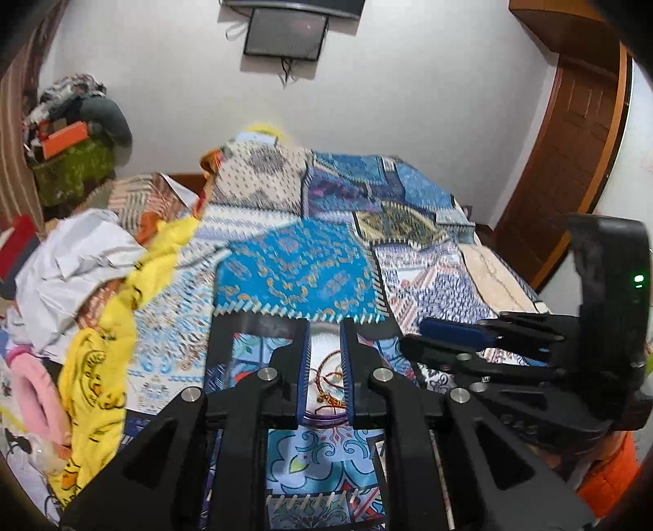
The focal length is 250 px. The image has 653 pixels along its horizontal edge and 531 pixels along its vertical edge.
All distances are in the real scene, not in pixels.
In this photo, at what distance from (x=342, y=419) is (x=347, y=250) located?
260 millimetres

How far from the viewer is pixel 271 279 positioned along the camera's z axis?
308 mm

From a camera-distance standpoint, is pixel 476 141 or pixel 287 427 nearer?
pixel 287 427

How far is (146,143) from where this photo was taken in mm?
1111

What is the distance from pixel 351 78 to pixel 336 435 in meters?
1.533

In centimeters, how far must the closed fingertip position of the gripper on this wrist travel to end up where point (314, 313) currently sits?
17.2

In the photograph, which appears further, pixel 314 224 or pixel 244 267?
pixel 314 224

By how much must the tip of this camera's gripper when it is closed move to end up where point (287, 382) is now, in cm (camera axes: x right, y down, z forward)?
(-1.4, 0.6, -5.2)

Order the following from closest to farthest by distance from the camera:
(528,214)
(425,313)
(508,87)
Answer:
(425,313) → (508,87) → (528,214)

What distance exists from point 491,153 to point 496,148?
0.075m

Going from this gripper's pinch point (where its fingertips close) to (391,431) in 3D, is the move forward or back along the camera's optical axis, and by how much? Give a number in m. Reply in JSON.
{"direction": "back", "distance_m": 0.075}

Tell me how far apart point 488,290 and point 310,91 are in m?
1.334

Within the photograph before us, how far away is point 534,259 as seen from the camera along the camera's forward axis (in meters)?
1.447

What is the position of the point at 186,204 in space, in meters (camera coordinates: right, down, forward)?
(-0.521, -0.217, 0.805)

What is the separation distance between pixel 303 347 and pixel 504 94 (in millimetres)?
2175

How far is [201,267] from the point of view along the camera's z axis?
0.309 meters

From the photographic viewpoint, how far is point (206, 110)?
3.630 ft

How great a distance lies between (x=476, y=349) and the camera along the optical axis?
0.141 m

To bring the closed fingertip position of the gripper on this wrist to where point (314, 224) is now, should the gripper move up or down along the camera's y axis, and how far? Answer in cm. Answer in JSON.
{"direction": "up", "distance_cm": 10.7}

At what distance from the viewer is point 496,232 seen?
1942 mm

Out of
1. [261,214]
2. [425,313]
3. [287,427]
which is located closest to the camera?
[287,427]

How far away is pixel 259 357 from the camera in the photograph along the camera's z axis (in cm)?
23.5

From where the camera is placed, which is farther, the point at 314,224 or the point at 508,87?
the point at 508,87

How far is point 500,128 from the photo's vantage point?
1.405 m

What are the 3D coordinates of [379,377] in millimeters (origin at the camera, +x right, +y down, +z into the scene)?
(17, 38, 76)

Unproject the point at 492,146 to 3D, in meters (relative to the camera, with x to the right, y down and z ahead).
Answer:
(1.313, -0.927, 1.516)

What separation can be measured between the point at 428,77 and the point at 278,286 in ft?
5.272
